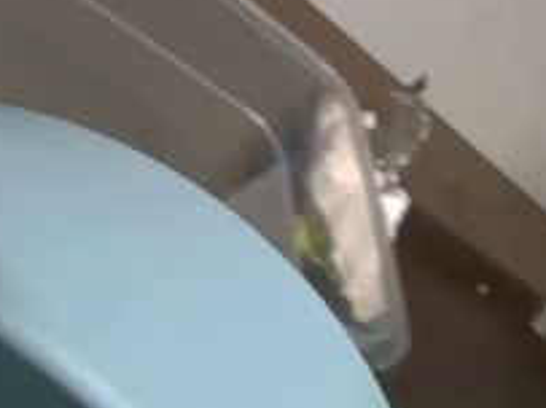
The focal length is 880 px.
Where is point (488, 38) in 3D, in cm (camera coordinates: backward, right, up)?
(-65.7, 16.6, 12.8)

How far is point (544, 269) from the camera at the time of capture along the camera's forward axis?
69.1 cm

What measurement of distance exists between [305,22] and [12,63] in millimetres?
330

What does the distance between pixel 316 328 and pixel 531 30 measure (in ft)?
1.993

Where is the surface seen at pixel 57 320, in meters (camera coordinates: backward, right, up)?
(-0.067, -0.015, -0.009)

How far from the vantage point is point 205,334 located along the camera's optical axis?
0.080 m

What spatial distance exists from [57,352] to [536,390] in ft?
1.730

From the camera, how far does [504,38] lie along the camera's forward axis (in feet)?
2.156

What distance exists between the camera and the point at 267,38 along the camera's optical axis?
30.7cm

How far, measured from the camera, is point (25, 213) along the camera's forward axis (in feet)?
0.254

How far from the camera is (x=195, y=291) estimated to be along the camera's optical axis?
3.34 inches

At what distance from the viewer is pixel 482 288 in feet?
1.872

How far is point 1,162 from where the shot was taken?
82mm

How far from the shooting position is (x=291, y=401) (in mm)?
82

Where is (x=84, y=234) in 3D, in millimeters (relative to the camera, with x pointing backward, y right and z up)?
(-80, -16, -3)
